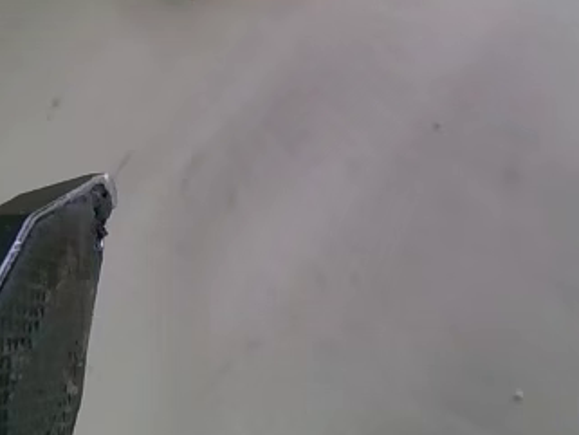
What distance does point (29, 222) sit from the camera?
7.7 centimetres

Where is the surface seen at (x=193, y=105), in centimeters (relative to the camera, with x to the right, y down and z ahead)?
(-2.2, -2.6, 16.2)

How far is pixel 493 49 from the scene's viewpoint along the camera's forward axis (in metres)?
0.148

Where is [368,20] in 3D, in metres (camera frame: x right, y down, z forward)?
(0.018, -0.045, 0.158)

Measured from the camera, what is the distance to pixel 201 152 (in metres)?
0.157

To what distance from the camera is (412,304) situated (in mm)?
133

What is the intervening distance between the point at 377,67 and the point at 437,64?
0.042ft

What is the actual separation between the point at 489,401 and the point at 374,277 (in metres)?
0.031

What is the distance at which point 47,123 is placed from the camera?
170 mm

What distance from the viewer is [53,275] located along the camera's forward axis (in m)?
0.082

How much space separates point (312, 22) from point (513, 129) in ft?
0.174

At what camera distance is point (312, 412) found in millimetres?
133

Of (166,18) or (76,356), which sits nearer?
(76,356)

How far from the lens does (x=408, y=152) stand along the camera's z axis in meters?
0.145

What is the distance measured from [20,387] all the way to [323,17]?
0.115m

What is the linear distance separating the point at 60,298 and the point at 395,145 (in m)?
0.083

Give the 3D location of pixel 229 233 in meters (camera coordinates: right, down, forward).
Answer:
(-0.012, 0.003, 0.149)

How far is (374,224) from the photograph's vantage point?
0.141 metres

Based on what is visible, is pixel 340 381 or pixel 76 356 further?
pixel 340 381

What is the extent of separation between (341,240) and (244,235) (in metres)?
0.020
